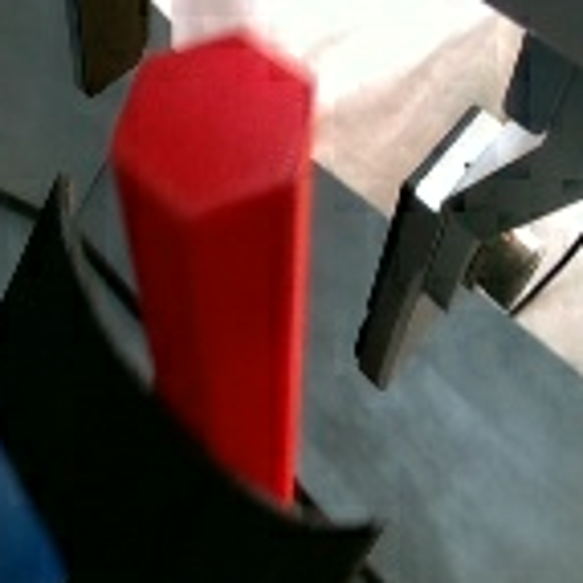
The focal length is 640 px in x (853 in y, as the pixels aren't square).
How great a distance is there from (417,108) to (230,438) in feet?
1.699

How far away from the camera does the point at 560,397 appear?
1.467ft

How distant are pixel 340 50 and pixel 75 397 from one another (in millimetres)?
551

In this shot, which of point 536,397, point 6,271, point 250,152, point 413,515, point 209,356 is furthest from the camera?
point 536,397

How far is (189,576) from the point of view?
0.492 ft

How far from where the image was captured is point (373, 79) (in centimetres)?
65.4

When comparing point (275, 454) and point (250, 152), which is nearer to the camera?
point (250, 152)

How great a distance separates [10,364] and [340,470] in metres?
0.243

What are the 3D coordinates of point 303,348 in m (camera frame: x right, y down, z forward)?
(0.007, 0.029, 0.437)

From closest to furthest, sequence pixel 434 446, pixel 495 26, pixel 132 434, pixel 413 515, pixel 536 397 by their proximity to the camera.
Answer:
pixel 132 434 < pixel 413 515 < pixel 434 446 < pixel 536 397 < pixel 495 26

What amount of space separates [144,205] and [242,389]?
0.046m

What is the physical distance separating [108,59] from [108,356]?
5.9 cm

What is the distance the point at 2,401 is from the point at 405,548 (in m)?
0.252

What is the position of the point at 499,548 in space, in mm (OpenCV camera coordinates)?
(115, 108, 376)

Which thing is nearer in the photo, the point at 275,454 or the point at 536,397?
the point at 275,454

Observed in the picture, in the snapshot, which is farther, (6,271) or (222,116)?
(6,271)

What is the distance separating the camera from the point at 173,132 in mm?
119

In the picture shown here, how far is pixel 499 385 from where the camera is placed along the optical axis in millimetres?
445

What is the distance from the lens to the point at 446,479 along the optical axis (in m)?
0.396

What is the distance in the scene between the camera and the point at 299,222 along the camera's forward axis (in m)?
0.123

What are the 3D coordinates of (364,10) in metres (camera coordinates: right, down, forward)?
(0.072, -0.214, 0.670)

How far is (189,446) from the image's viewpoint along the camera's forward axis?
0.507ft

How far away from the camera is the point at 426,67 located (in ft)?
2.096
